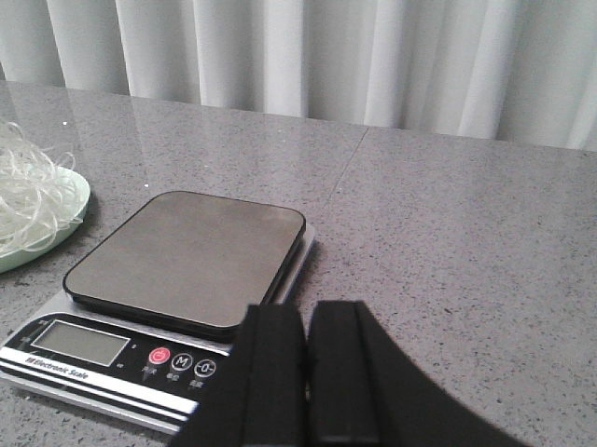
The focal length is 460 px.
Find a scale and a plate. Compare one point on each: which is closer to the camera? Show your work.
Scale: at (129, 344), depth ~ 27.4 cm
Plate: at (15, 260), depth ~ 35.7 cm
Depths: 27.4 < 35.7
Closer to the camera: scale
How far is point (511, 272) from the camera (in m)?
0.375
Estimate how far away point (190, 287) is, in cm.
29.9
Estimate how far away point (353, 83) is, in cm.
66.9
